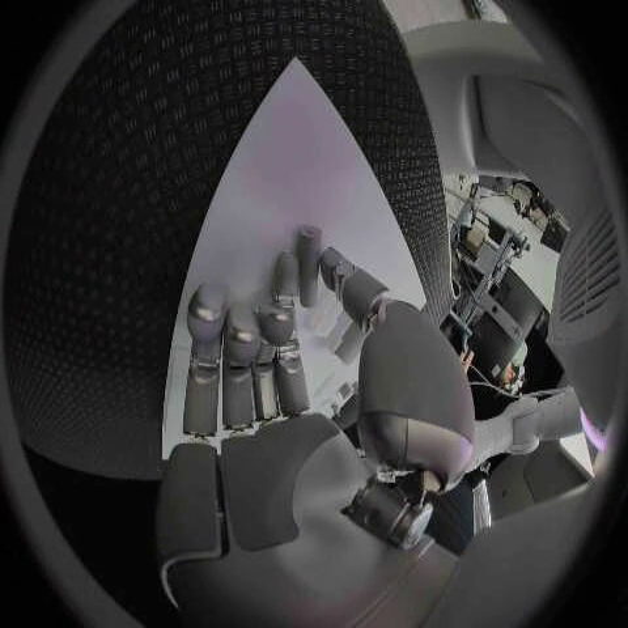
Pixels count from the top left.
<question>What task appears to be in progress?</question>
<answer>The robotic hand appears to be grasping or handling a small grey cylindrical object over a pale surface.</answer>
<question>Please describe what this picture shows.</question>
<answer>A fisheye view shows a grey robotic hand with jointed fingers near a small grey cylinder over a pale, pointed surface, with black textured material around it and a cluttered workspace with equipment to the right.</answer>
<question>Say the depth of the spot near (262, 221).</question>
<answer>roughly 9.9cm</answer>
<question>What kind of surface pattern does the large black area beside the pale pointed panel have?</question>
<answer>It is covered in a regular, repeating pattern of small raised or woven-looking marks.</answer>
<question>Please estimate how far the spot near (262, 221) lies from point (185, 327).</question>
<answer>roughly 8.2cm</answer>
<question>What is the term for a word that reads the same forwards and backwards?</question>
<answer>A palindrome</answer>
